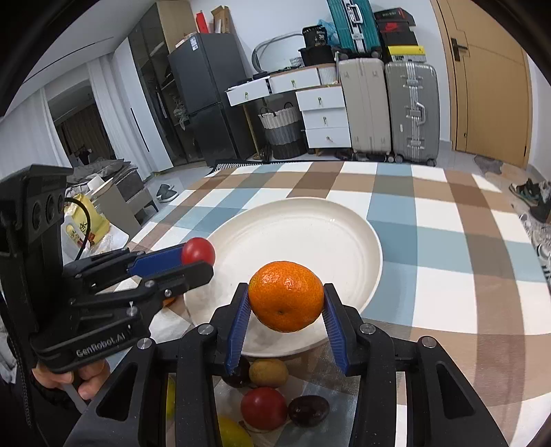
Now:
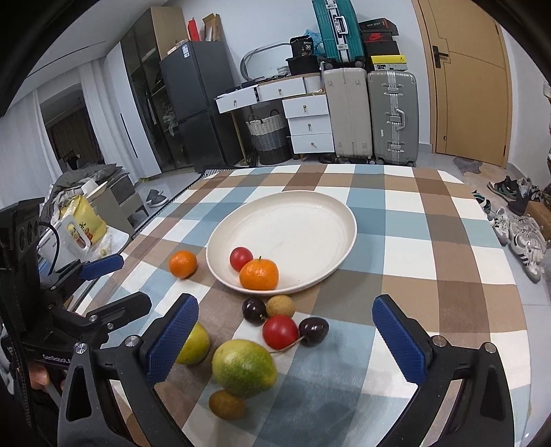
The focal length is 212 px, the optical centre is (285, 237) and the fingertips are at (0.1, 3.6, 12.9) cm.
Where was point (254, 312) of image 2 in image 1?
[234, 376]
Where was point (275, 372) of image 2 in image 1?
out of view
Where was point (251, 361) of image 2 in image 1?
out of view
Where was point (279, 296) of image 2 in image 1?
[267, 361]
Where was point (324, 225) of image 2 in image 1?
[338, 247]
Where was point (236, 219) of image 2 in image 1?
[230, 231]
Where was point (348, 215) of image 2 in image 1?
[370, 235]
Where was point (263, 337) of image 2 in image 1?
[242, 411]
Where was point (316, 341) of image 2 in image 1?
[311, 425]
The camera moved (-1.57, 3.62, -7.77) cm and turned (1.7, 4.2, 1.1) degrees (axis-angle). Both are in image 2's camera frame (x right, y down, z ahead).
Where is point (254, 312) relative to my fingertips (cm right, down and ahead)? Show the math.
Match in image 1: (234, 376)
Lens distortion: too large to triangulate
Depth by eye ~ 20.8 cm
Right of the camera ~ -3.3 cm
Down from the camera ~ 7.8 cm
From the fingertips = (right, down, depth) - fingertips = (-3.3, 7.8, 20.8) - (0.1, 3.6, 12.9) = (-3.4, 4.2, 7.9) cm
Between the fingers? no
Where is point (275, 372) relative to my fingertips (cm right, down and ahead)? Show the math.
Match in image 1: out of view, so can't triangulate
Depth by eye ~ 14.9 cm
Right of the camera ~ -0.8 cm
Down from the camera ~ 11.2 cm
From the fingertips = (right, down, depth) - fingertips = (-0.8, 11.2, 14.9) - (0.1, 3.6, 12.9) = (-0.9, 7.6, 2.0) cm
Between the fingers? no
